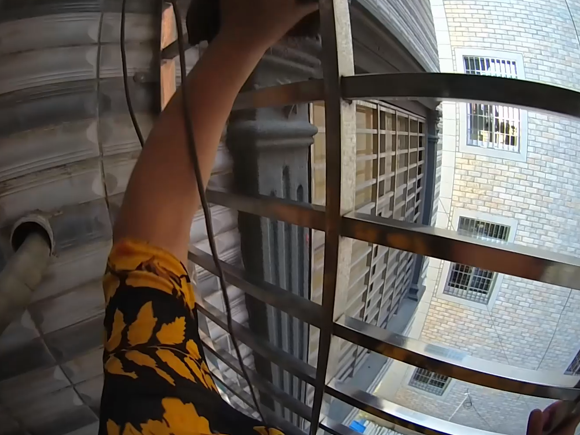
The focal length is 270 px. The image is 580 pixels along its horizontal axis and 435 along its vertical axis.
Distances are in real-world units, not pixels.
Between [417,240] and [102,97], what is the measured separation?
1.507 feet

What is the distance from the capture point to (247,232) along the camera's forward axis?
592mm

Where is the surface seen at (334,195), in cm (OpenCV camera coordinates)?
(3.7, -1.8, 22.2)

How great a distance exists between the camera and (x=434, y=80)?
0.141 metres

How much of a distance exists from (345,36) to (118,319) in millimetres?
289

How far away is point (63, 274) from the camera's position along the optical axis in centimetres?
31.2

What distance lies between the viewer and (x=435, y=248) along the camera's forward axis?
17.9cm

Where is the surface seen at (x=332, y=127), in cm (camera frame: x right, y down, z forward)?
(3.4, -7.1, 20.5)

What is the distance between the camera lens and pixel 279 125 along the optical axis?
0.513 m

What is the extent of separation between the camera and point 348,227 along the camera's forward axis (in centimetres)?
22.4

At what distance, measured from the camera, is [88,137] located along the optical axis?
310 mm

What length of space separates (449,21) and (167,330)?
27.494 feet

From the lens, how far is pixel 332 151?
0.211 metres

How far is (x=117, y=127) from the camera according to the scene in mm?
343

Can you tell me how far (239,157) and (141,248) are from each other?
0.369 meters

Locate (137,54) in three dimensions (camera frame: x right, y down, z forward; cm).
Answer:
(-25.4, -27.4, 33.6)
